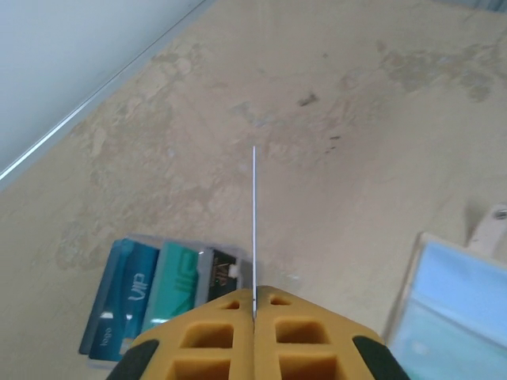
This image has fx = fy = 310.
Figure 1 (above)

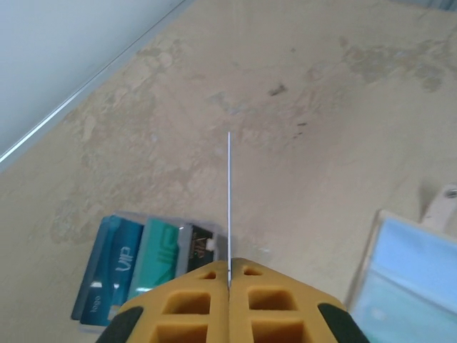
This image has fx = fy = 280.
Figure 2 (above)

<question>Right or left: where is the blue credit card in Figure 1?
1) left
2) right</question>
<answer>1</answer>
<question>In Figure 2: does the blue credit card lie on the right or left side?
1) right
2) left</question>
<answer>2</answer>
